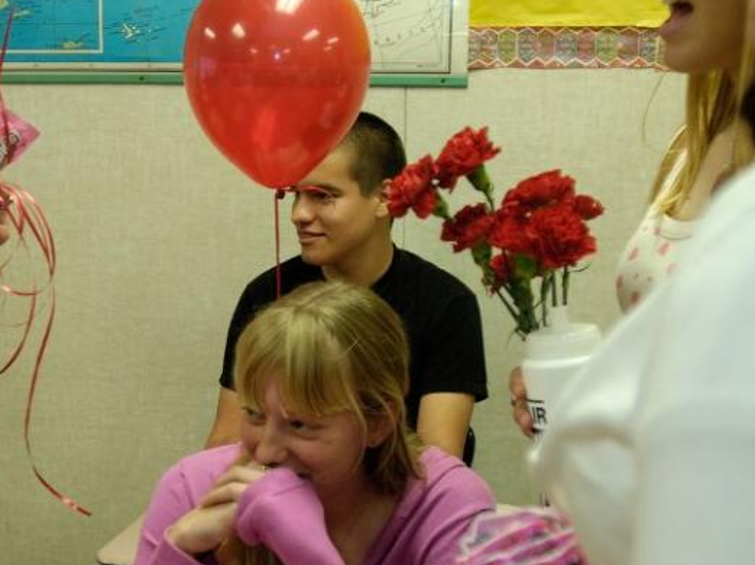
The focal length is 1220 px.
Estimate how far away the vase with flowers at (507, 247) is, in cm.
150.5
